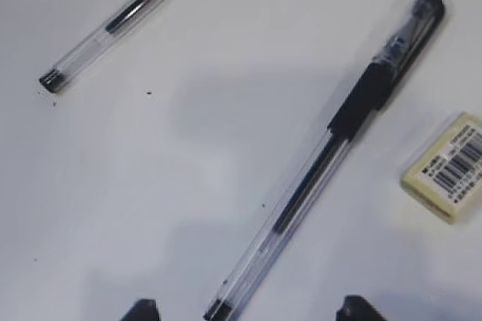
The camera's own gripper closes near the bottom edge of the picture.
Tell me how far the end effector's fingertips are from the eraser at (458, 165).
0.094 m.
